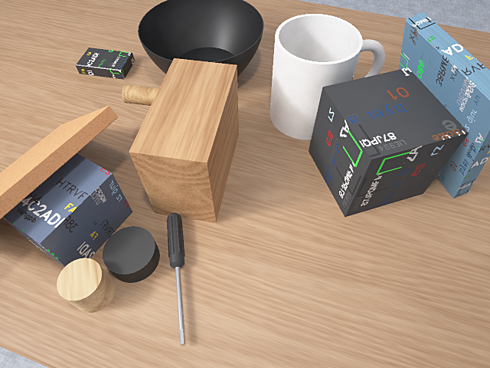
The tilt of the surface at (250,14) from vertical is 13 degrees.
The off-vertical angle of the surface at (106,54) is 90 degrees.
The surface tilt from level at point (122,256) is 0 degrees.
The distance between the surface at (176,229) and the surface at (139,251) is 3 cm.
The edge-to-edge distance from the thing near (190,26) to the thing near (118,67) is 4 cm.
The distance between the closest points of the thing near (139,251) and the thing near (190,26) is 16 cm.
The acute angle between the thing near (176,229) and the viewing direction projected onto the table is 10 degrees.
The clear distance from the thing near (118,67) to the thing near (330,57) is 18 cm.
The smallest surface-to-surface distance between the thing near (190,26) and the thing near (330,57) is 3 cm.
